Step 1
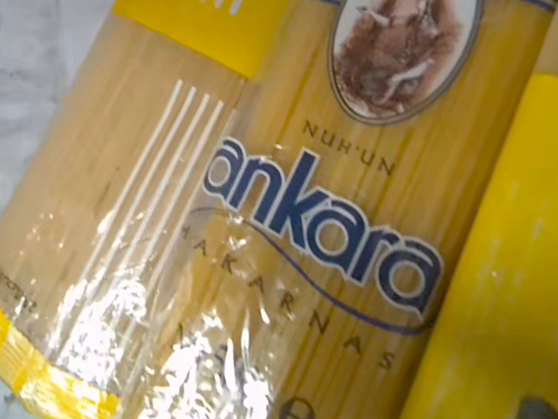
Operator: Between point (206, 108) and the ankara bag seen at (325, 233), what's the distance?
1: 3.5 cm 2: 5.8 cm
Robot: 2
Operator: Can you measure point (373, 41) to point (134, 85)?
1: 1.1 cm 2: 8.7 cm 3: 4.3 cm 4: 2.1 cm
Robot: 2
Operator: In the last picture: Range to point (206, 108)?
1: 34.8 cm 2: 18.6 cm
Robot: 2
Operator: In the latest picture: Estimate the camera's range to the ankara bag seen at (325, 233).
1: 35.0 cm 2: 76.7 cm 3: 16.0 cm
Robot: 3
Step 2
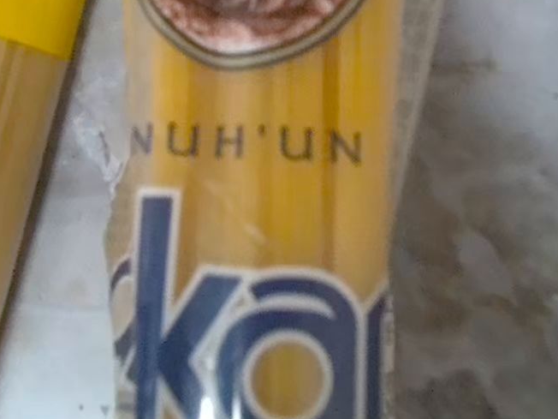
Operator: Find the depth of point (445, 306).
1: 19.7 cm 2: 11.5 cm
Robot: 2
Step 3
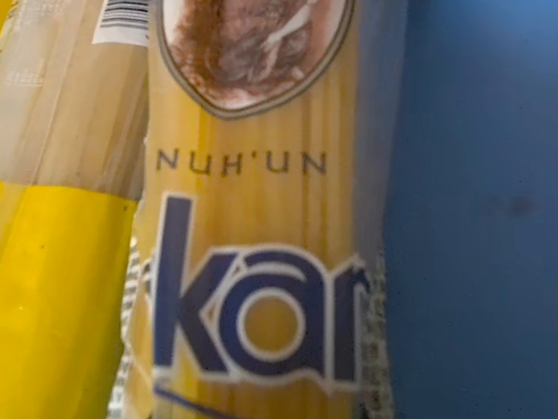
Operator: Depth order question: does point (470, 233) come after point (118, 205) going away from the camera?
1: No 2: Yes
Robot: 1
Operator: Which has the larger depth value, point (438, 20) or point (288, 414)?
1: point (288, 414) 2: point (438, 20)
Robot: 2
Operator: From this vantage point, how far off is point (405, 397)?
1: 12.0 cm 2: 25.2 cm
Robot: 1
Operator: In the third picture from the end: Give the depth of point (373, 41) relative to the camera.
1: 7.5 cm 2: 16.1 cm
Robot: 2
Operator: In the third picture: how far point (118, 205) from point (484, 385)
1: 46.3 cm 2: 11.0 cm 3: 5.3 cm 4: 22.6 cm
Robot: 2
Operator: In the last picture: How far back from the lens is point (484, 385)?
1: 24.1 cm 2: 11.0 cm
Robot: 2
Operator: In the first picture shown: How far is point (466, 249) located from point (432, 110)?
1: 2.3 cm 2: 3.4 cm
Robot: 2
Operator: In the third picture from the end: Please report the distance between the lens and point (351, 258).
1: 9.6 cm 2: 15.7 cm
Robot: 2
